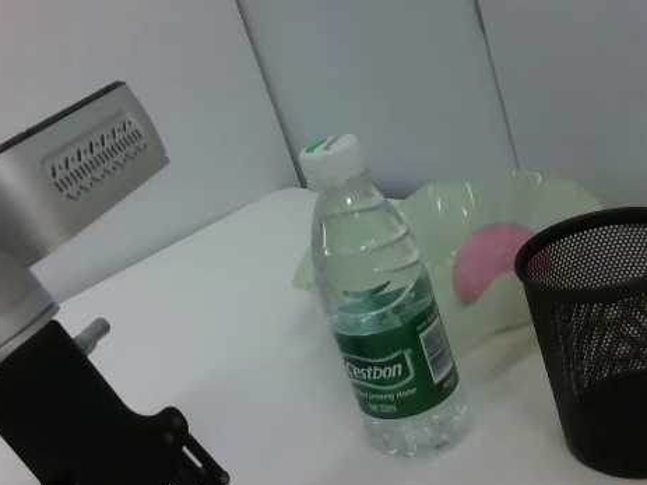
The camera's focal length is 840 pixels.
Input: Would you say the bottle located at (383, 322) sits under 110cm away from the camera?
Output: Yep.
